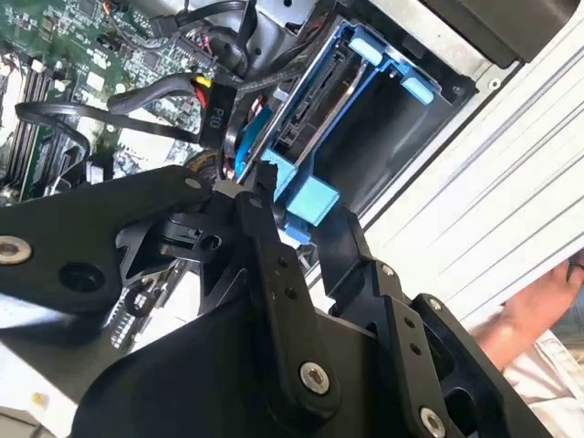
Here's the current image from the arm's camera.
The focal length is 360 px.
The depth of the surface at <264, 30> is 29.6 centimeters.
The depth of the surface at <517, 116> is 32.7 centimeters.
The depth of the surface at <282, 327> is 7.0 centimeters.
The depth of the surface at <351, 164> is 26.5 centimeters.
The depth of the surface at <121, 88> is 31.4 centimeters.
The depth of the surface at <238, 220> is 10.2 centimeters.
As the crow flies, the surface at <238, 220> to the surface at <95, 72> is 29.2 centimeters.
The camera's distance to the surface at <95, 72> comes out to 31.3 centimeters.
